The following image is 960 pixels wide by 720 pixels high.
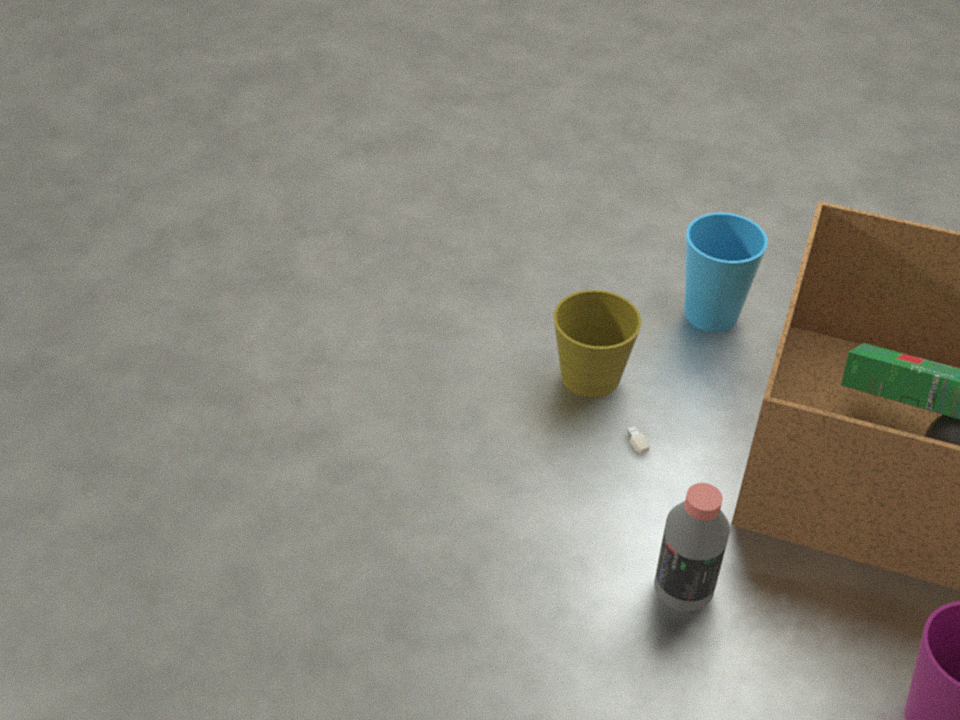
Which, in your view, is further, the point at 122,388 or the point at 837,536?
the point at 122,388

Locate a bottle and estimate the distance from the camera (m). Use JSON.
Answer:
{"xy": [692, 549], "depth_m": 1.029}

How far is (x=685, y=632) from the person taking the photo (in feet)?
3.519

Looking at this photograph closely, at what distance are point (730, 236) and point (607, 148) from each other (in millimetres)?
317

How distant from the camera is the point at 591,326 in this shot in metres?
1.296

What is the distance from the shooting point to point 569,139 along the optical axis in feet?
5.307

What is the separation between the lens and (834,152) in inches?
63.30

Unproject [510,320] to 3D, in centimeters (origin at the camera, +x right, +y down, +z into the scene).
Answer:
(3.4, -4.4, 136.0)

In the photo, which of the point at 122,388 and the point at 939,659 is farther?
the point at 122,388

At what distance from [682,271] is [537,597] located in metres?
0.492

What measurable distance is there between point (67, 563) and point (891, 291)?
858 mm

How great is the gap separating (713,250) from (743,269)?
8.2cm

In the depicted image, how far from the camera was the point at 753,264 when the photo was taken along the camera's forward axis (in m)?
1.281

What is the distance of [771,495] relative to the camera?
111.5 centimetres

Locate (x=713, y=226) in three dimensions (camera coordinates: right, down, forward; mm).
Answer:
(254, -145, 1336)

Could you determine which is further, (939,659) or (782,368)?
(782,368)

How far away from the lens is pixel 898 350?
1327 millimetres

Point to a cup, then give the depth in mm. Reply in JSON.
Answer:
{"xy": [716, 278], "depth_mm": 1289}

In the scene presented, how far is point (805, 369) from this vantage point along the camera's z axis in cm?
130.9
